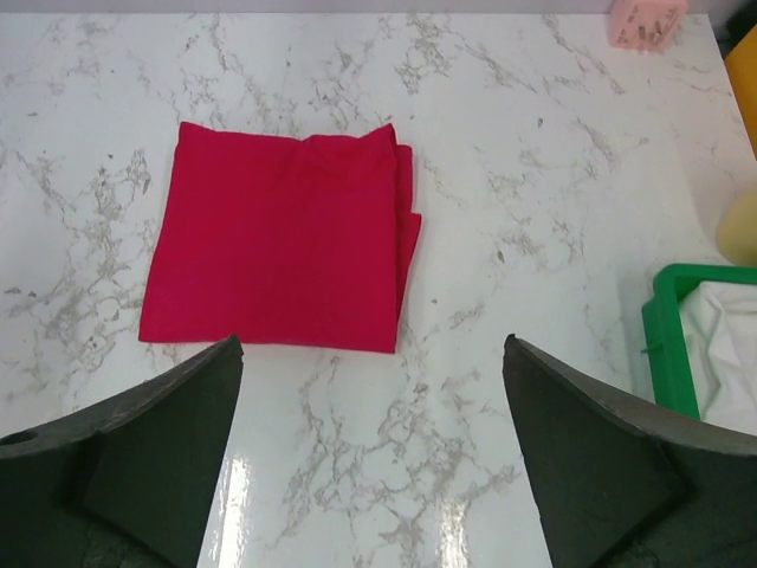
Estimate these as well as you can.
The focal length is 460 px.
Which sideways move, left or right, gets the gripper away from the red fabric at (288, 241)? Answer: Right
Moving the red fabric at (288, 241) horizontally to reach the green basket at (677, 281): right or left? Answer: Right
